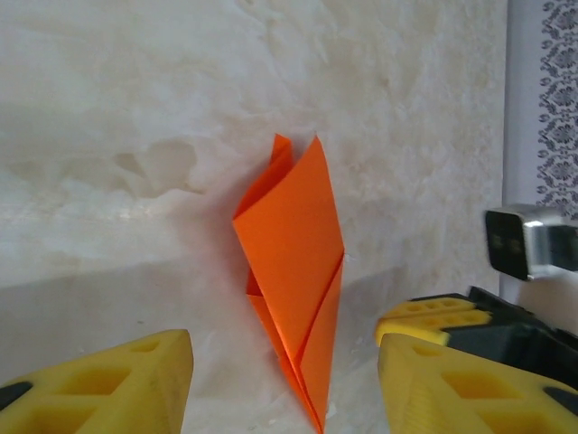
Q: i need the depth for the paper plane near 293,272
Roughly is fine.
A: 20 centimeters.
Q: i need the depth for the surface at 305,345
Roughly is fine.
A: 21 centimeters.
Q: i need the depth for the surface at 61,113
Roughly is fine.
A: 13 centimeters.
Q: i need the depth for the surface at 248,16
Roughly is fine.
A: 20 centimeters.
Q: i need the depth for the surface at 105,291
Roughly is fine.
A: 15 centimeters.
